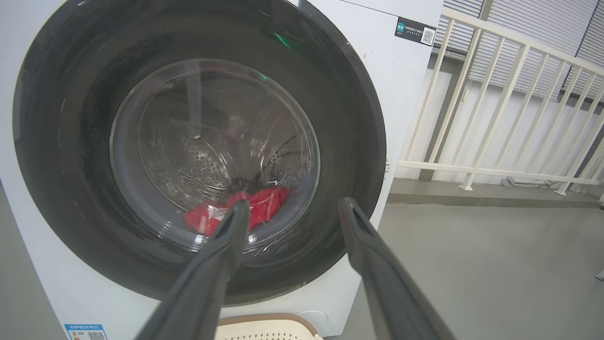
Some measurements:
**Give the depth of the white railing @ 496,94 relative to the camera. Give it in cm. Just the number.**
135.6

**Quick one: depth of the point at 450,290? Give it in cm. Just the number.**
76.4

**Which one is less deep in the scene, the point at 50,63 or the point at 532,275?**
point at 50,63

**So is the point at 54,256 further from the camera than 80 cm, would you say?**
No.

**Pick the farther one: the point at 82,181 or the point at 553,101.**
point at 553,101

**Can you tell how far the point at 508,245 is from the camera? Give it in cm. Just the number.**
101.8

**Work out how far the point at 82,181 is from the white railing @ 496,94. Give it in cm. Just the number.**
186.0

